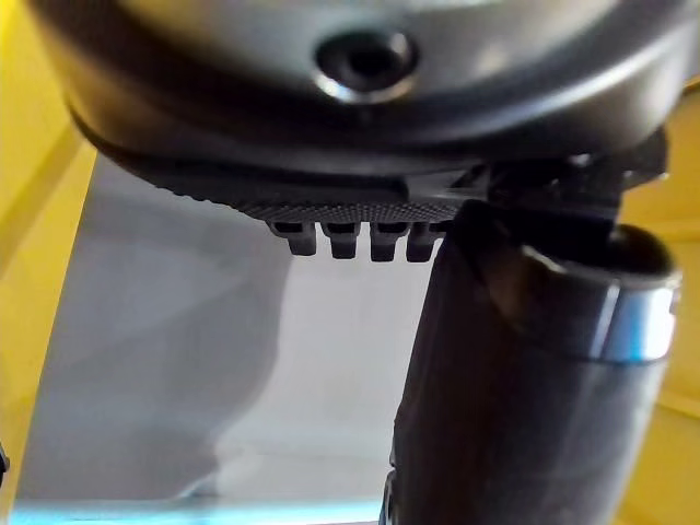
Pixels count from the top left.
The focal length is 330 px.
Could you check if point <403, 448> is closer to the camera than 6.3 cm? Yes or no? no
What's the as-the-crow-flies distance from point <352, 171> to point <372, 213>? 2.6 cm
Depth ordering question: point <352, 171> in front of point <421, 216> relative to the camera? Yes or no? yes
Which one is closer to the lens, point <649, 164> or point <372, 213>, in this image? point <649, 164>
